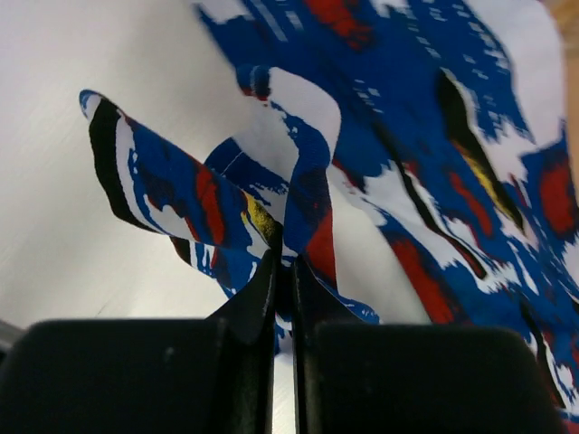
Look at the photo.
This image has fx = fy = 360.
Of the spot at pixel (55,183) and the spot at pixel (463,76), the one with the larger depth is the spot at pixel (55,183).
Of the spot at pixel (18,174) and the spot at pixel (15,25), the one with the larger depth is the spot at pixel (18,174).
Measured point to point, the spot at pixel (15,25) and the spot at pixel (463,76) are 26.8 centimetres apart.
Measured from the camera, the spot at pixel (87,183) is 25.3 centimetres away.
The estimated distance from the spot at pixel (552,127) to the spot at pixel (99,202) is 32.8 centimetres.
